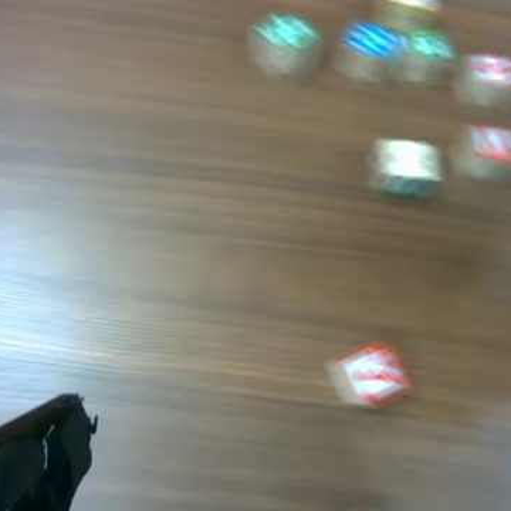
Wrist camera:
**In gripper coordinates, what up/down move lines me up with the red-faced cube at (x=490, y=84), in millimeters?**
Up: 32 mm.

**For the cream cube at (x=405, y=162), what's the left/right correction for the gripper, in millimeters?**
Right: 67 mm.

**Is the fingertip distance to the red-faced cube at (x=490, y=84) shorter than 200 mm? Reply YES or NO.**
NO.

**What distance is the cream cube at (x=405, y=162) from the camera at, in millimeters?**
343 mm.

